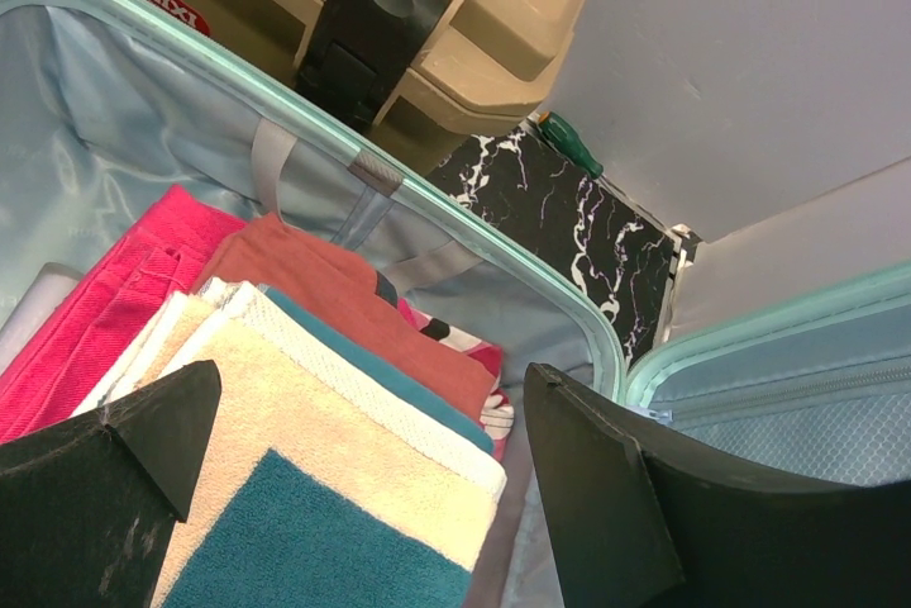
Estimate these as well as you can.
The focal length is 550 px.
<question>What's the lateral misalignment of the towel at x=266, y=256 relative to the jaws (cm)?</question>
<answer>Left by 5.9cm</answer>
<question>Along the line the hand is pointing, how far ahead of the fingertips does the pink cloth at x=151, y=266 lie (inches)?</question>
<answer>4.4in</answer>
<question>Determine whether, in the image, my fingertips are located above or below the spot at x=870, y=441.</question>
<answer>Above</answer>
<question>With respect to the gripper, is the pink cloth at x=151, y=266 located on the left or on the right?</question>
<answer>Left</answer>
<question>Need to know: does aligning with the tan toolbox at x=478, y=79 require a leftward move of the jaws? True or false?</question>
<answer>False</answer>
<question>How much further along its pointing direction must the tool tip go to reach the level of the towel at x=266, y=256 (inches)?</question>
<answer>5.0in</answer>
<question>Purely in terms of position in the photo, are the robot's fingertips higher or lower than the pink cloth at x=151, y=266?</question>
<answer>Lower</answer>
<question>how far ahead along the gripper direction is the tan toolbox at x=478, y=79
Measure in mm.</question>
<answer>188mm</answer>
